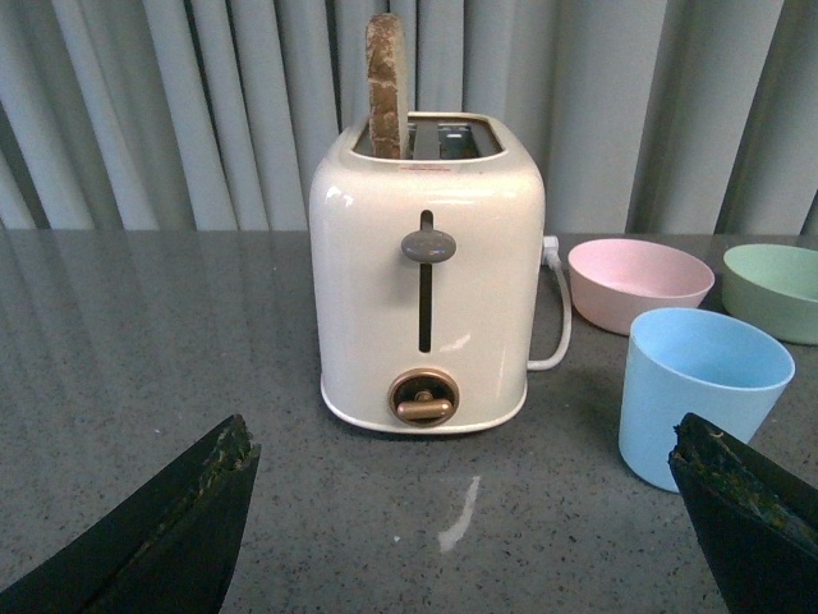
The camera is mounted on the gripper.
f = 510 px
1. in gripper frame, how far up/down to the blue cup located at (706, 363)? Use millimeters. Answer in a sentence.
The up/down offset of the blue cup located at (706, 363) from the tool axis, in the gripper's frame, is 105mm down.
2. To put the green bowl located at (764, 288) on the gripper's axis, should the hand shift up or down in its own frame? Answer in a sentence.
To aim directly at the green bowl located at (764, 288), the end effector must shift, in its own frame, down.
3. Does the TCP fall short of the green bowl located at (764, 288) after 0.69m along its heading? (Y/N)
N.
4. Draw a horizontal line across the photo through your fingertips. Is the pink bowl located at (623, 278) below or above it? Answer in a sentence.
The pink bowl located at (623, 278) appears above the fingertips in the photo.
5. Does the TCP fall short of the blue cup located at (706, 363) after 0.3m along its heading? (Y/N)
N.
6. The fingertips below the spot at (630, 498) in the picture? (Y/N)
N.
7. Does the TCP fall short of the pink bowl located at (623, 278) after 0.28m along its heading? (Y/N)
Y.
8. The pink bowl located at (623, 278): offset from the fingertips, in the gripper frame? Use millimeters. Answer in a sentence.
Measured from the fingertips in the tool frame, the pink bowl located at (623, 278) lies 198mm to the right, 145mm down and 362mm forward.
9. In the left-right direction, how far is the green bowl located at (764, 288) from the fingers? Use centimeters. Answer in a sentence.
In the left-right direction, the green bowl located at (764, 288) is displaced from the claw by 27.4cm to the right.
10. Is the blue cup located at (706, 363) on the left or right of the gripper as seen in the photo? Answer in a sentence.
Relative to my fingers, the blue cup located at (706, 363) is on my right.
